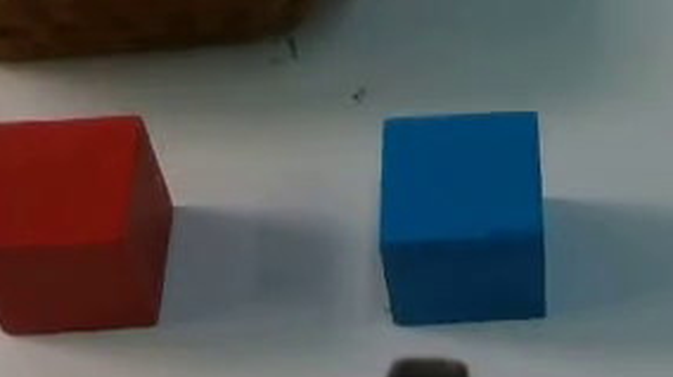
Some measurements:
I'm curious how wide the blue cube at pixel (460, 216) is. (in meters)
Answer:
0.05 meters
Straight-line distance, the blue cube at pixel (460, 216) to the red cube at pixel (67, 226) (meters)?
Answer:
0.12 meters
